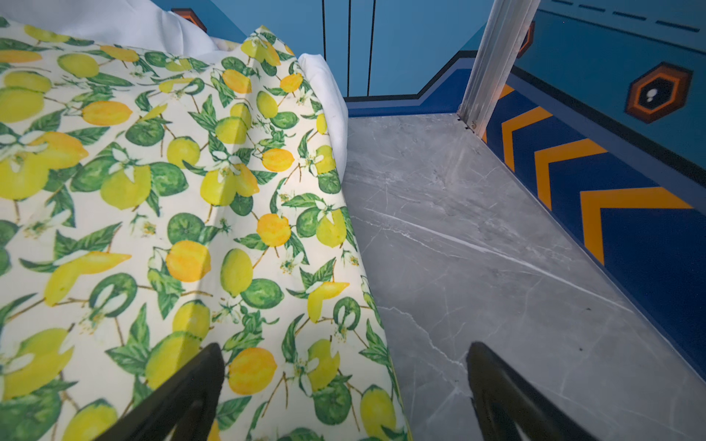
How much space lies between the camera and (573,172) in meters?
0.303

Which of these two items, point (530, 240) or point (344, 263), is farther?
point (530, 240)

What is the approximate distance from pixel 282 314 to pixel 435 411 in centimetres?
10.9

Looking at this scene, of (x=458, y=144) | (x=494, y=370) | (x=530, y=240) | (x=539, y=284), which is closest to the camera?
(x=494, y=370)

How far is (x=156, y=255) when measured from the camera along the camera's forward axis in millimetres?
132

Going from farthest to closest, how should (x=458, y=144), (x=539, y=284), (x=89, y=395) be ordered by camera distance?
(x=458, y=144) → (x=539, y=284) → (x=89, y=395)

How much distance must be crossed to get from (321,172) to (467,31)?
0.374 metres

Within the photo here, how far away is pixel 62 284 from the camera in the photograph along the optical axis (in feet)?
0.383

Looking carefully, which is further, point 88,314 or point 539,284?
point 539,284

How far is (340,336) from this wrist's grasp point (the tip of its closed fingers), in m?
0.062

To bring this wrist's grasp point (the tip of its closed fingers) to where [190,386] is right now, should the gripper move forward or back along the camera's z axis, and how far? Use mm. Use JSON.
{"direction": "back", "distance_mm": 19}

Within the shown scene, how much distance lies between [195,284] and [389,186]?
21.8cm

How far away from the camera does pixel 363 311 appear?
0.163m

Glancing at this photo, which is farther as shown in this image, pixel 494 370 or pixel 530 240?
pixel 530 240

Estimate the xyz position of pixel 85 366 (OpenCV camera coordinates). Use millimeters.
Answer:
(-115, 63, 109)

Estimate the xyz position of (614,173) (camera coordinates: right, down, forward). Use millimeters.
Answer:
(285, -40, 261)

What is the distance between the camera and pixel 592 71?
27.5 cm

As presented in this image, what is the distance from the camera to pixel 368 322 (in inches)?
6.33

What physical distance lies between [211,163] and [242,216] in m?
0.036

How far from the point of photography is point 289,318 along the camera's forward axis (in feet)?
0.487

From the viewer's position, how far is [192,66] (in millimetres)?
234

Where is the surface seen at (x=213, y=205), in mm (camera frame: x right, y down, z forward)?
(-79, -5, 149)

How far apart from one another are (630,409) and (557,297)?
2.73 inches

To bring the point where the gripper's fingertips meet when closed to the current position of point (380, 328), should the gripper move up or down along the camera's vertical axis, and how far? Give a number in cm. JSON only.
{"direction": "down", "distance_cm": 1.9}

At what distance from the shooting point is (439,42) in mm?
392

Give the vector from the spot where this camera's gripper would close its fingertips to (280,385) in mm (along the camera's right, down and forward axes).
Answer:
(-34, 35, 38)

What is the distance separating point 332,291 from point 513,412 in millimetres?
110
